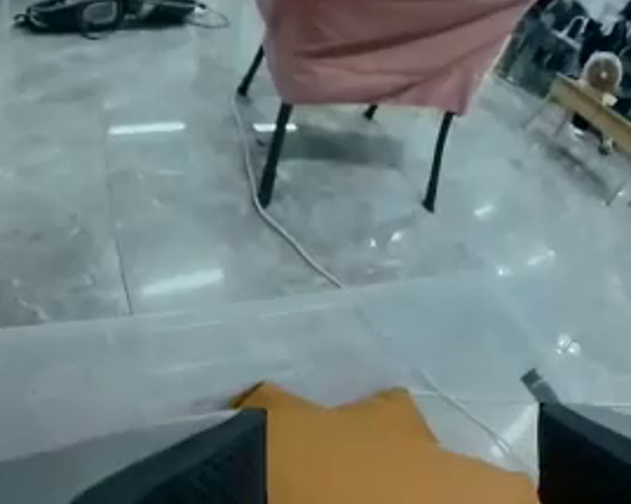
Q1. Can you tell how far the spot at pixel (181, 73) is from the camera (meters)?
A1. Estimated at 1.220 meters.

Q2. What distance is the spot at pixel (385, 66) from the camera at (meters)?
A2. Approximately 0.699 meters.

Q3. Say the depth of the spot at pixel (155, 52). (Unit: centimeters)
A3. 130.5 centimeters or so.

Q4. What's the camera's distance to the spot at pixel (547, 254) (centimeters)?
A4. Approximately 101.1 centimeters.

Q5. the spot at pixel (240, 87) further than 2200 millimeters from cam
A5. no

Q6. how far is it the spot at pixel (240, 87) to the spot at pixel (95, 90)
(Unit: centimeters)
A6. Roughly 46.6 centimeters in a straight line.

